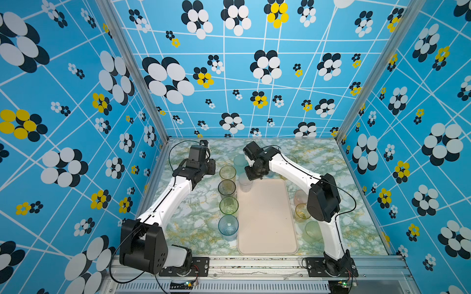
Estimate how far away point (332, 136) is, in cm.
125.6
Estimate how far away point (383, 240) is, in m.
0.859
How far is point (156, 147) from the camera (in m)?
1.168
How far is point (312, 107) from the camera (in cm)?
108.4
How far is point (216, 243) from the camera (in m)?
0.818
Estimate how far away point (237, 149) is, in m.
1.167
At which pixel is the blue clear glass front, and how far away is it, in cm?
(228, 227), 85.5 cm
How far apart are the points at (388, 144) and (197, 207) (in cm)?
97.4
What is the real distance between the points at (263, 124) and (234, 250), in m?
0.758
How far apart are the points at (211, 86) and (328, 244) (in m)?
0.910
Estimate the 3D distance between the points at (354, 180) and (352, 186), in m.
0.084
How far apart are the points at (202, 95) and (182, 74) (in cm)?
14.9
